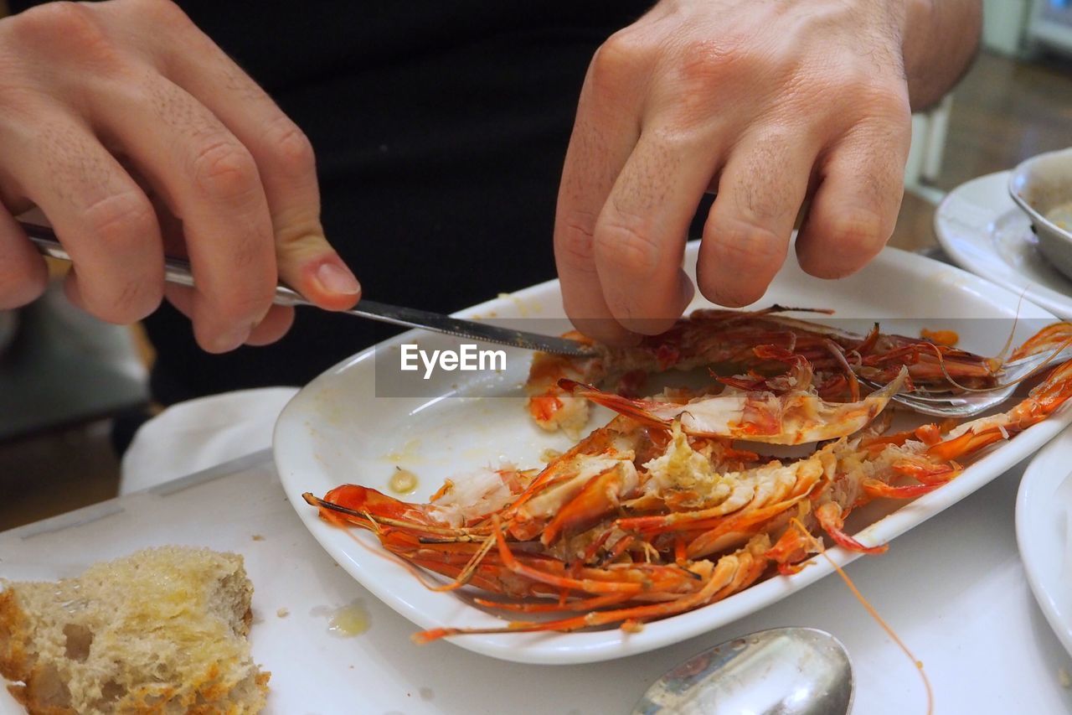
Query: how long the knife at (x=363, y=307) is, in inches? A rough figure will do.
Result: 8 inches
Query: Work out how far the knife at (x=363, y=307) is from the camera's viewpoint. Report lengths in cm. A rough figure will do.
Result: 45 centimeters
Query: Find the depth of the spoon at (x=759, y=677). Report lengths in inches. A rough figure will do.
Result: 13 inches
